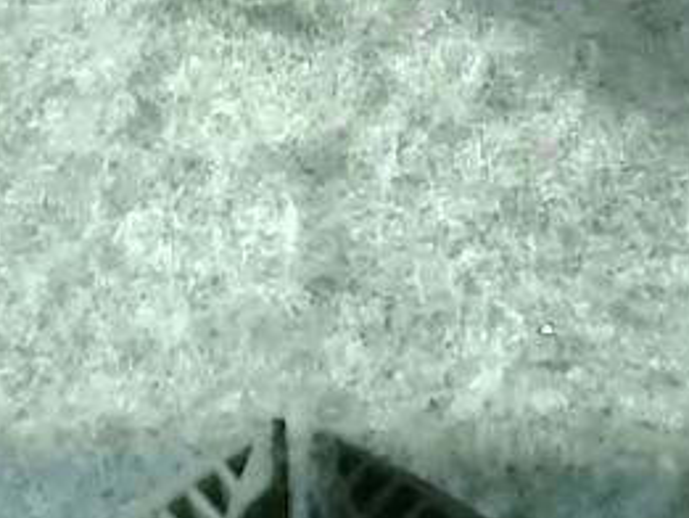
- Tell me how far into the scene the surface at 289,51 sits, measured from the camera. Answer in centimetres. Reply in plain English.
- It's about 17.0 cm away.
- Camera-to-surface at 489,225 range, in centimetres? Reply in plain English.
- Estimated at 16.3 cm.
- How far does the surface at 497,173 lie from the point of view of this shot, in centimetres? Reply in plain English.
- Roughly 16.5 cm.
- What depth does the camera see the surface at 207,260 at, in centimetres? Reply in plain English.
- Its depth is about 16.2 cm.
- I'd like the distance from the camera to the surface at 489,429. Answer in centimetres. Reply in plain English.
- 15.5 cm, roughly.
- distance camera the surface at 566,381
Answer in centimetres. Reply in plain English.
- Its depth is about 15.7 cm.
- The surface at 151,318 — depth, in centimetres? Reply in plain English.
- Estimated at 16.0 cm.
